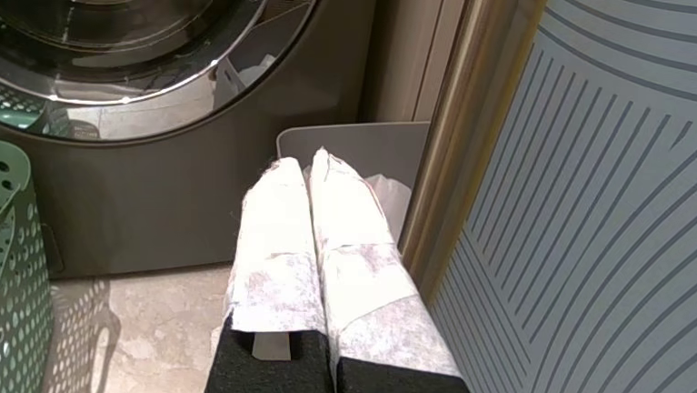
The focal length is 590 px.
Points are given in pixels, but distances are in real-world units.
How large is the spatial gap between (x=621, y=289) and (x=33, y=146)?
67.7cm

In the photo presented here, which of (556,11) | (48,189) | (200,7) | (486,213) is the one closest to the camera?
(556,11)

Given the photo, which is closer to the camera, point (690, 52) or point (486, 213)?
point (690, 52)

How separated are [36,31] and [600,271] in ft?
1.980

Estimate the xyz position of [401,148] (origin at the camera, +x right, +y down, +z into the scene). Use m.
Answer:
(0.070, -0.066, 0.834)

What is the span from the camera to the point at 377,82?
842 mm

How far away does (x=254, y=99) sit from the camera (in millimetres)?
763

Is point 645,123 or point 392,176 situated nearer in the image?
point 645,123

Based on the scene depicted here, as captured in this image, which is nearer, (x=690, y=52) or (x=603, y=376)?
(x=690, y=52)

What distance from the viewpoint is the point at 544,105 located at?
345 millimetres

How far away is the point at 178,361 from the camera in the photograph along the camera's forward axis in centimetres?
84.6

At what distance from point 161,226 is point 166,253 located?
2.34 inches

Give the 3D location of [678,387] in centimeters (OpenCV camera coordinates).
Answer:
(16.2, 9.5, 31.8)

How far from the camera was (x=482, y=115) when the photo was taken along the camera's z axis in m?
0.342

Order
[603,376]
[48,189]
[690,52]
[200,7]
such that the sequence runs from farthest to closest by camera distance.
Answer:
[48,189]
[200,7]
[603,376]
[690,52]

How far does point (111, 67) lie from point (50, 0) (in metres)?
0.101

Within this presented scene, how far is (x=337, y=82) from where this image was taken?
31.41 inches

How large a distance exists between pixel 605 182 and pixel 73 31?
0.568m

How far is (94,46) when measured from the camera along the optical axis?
2.133ft

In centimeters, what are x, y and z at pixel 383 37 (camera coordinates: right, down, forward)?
(4.5, -21.0, 79.7)

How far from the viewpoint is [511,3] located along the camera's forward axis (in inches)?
11.59

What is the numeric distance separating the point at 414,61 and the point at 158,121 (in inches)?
13.35

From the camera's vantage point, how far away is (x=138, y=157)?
767 millimetres
